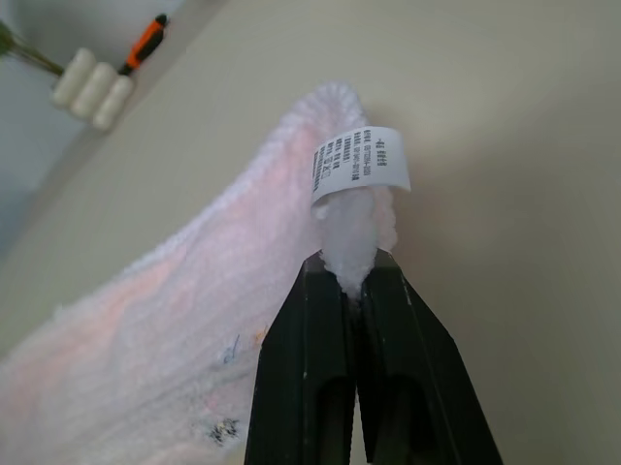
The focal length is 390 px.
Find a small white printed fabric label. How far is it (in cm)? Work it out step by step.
Location: (361, 164)
Edge pixels: (312, 168), (405, 156)
Apparent span = √((405 − 312)² + (168 − 156)²) = 94 px
True span ≈ 2.4 cm
Distance = focal length × true span / apparent span = 390 × 2.4 / 94 = 10.0 cm
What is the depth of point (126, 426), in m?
0.156
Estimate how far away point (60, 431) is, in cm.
18.9
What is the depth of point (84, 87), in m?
0.534
